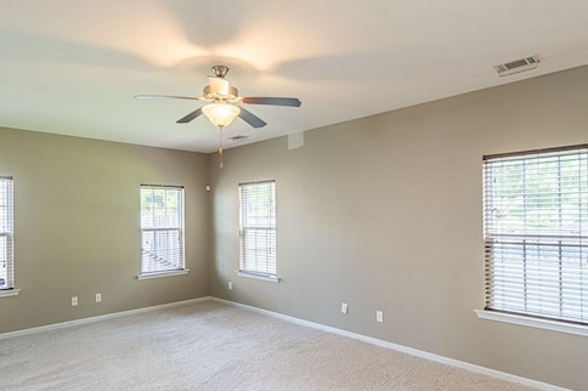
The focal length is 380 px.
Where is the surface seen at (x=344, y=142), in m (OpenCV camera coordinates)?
(0.61, -0.64, 4.75)

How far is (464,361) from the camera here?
3.65 m

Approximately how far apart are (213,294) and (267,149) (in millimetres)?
2773

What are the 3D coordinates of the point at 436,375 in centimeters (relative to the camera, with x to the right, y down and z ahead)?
(130, 165, 348)

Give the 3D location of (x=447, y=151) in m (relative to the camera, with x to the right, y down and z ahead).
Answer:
(1.51, -0.43, 3.85)

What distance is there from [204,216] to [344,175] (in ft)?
9.84

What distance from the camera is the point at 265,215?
5792 mm

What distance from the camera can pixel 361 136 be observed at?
15.0 ft

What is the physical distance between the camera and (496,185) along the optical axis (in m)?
3.57

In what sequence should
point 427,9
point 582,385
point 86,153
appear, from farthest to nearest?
point 86,153
point 582,385
point 427,9

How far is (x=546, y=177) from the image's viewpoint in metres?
3.30

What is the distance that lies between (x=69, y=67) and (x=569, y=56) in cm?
372

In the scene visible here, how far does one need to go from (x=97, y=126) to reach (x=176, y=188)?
1.88 meters

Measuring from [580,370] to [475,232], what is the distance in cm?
131

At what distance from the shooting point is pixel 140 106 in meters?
3.89

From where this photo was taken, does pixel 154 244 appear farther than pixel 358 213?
Yes

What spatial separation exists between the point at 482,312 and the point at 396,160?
1731mm

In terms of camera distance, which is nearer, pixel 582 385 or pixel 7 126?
pixel 582 385

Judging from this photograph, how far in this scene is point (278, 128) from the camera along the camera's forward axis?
5.06m

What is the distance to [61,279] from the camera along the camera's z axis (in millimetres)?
5000

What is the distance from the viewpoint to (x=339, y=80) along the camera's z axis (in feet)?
10.9

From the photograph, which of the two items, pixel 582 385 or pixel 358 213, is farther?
pixel 358 213

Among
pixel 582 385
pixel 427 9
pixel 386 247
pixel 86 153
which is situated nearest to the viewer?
pixel 427 9
